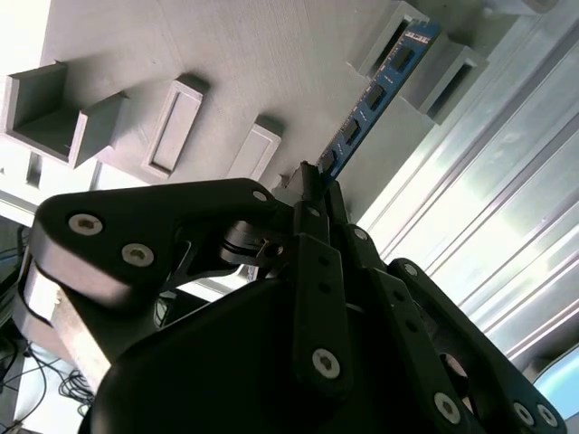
What's the distance from my viewpoint to the spot at [129, 40] in cm? Digits only.

18.5

Seen from the camera, which is farther off, the spot at [321, 347] or the spot at [168, 133]?

spot at [168, 133]

Is the spot at [372, 412] or the spot at [370, 273] the nearer one?

spot at [372, 412]

i need the depth for the spot at [173, 400]
Report lengths in cm. Digits only.

5.4

